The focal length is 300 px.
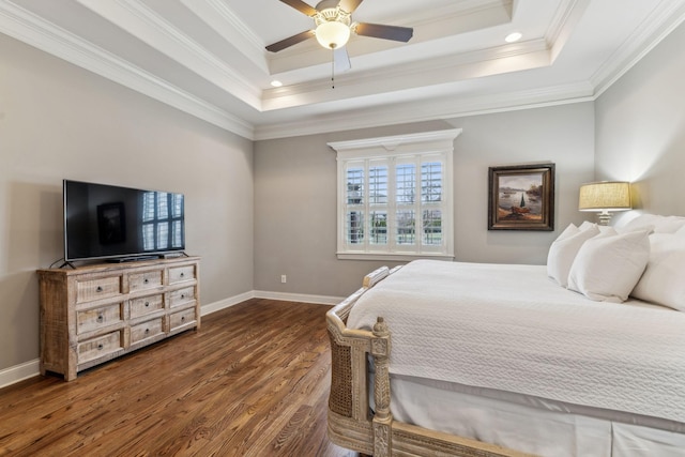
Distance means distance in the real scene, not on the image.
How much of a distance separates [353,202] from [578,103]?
2967 mm

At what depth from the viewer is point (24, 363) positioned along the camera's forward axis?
2336mm

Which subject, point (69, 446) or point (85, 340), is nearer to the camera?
point (69, 446)

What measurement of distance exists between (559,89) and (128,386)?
513cm

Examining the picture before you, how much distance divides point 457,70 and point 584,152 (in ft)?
5.84

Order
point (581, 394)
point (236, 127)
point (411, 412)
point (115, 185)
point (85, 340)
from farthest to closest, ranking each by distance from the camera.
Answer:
point (236, 127) → point (115, 185) → point (85, 340) → point (411, 412) → point (581, 394)

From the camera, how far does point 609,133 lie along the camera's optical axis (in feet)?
10.2

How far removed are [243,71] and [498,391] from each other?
155 inches

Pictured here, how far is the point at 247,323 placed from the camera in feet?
11.9

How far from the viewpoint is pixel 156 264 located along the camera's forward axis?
2955 mm

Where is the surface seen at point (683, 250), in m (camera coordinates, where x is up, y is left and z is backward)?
(-0.10, -1.51, -1.32)

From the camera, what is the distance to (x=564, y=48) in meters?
2.74

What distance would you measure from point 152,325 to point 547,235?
447cm

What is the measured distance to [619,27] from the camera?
7.96 feet

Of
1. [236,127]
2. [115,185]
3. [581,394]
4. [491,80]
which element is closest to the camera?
[581,394]

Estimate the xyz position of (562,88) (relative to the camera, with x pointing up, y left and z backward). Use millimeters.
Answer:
(1629, -2555, -3459)

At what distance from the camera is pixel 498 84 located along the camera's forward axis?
3.42 m

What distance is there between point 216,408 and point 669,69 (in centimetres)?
410

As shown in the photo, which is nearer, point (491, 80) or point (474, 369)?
point (474, 369)

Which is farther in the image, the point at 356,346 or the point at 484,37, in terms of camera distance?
the point at 484,37

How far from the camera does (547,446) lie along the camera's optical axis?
47.9 inches

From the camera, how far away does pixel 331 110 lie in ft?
13.9

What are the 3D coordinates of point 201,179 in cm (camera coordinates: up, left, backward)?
(66, 189, -400)
